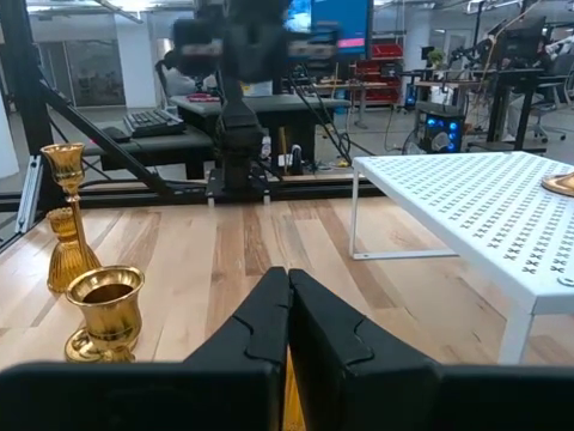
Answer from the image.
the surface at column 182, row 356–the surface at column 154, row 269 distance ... 6.9 inches.
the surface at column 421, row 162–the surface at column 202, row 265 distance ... 11.8 inches.
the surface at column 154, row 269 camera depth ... 19.3 inches.
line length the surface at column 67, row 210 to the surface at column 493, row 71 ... 160.3 inches.
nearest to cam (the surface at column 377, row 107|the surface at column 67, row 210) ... The surface at column 67, row 210.
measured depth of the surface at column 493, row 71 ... 144.7 inches.
